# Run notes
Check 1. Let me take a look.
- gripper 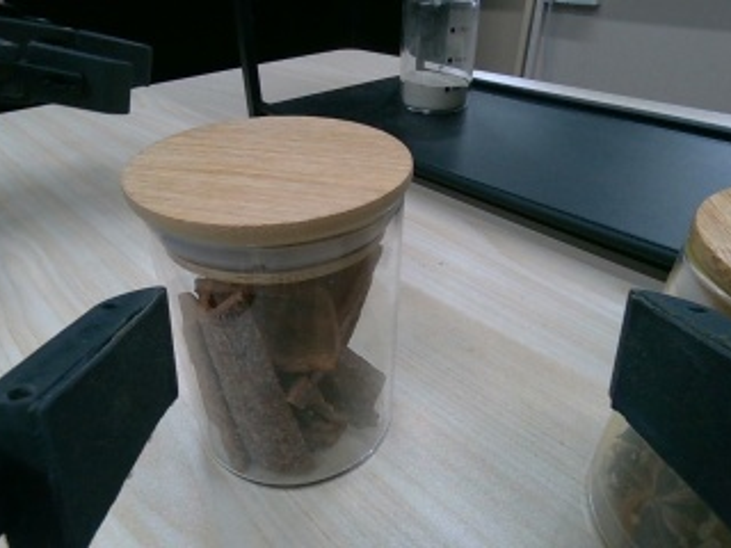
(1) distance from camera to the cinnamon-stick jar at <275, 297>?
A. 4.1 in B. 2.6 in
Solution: A
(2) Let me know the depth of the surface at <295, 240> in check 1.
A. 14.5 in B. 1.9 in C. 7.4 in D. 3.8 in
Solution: D
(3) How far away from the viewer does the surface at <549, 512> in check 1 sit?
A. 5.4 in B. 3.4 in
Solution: A
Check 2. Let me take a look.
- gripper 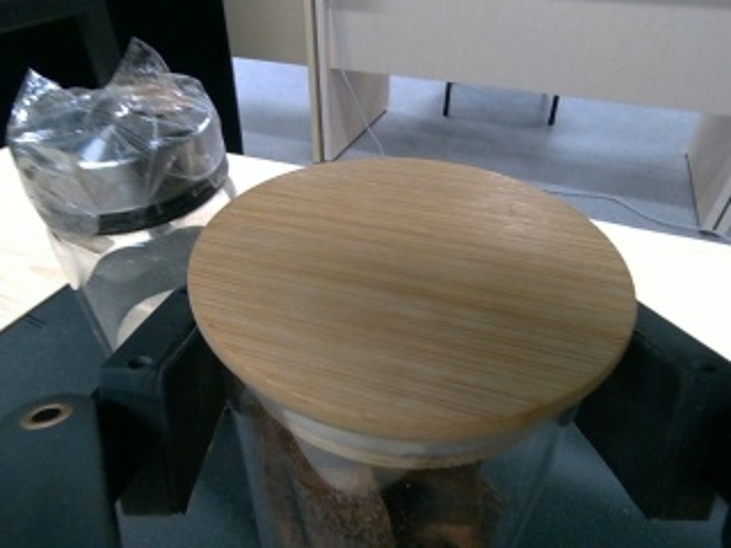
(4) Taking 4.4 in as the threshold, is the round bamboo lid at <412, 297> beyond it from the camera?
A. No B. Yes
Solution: A
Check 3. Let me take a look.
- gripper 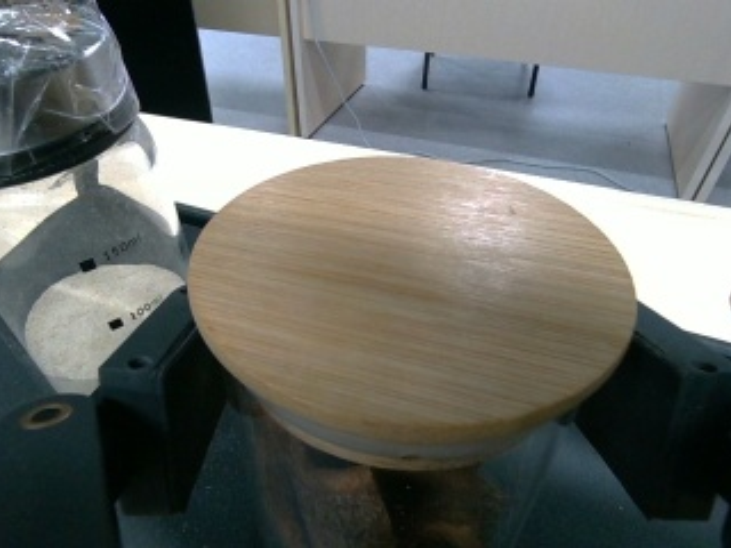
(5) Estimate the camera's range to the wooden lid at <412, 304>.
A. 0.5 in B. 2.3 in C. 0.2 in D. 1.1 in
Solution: B
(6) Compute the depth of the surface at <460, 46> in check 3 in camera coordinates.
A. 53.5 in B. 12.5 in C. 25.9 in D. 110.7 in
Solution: A
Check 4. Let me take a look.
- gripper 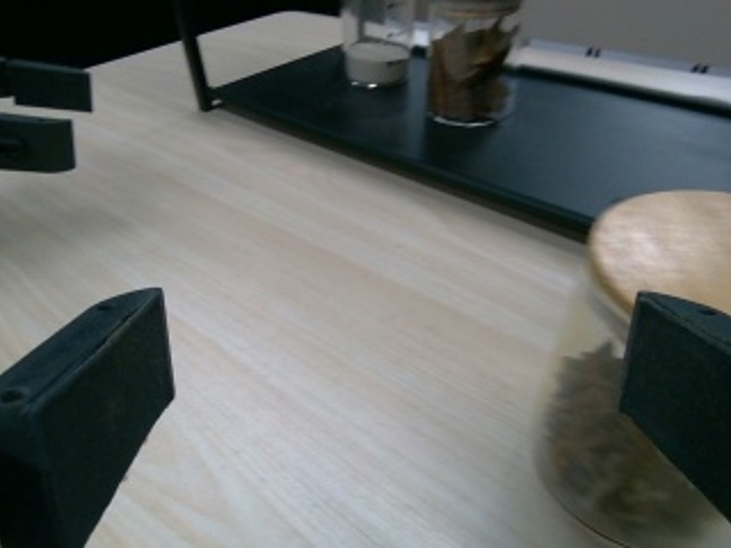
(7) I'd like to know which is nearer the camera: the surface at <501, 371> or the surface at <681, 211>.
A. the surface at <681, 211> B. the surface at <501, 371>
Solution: A
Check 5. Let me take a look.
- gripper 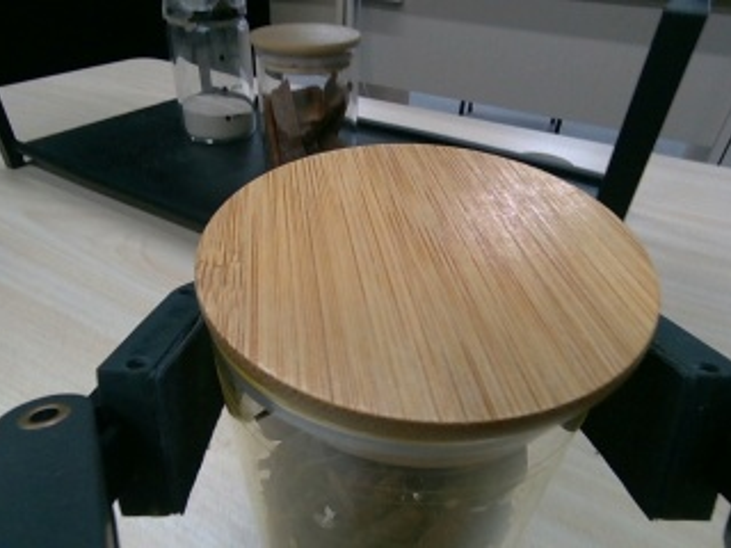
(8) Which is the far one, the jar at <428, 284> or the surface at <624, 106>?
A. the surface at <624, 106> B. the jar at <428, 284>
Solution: A
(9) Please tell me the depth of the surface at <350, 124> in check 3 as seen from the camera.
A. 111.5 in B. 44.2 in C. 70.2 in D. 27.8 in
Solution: C
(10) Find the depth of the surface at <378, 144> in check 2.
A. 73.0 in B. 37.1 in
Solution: A
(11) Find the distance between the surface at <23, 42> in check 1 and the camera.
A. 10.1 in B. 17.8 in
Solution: A
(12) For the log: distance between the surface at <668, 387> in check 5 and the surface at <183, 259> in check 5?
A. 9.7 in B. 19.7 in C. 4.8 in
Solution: A
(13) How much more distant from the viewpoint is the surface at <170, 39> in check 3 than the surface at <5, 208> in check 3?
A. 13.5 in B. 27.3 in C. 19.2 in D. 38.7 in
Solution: D
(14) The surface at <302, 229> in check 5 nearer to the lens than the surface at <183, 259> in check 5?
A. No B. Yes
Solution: B
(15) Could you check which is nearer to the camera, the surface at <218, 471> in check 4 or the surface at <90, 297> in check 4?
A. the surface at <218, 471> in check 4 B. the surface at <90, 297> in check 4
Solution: A
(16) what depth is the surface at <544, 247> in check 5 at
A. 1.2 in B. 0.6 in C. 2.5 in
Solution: C
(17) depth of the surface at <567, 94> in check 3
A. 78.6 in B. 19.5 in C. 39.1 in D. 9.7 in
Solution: A
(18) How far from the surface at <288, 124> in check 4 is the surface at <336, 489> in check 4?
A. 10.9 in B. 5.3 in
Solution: A
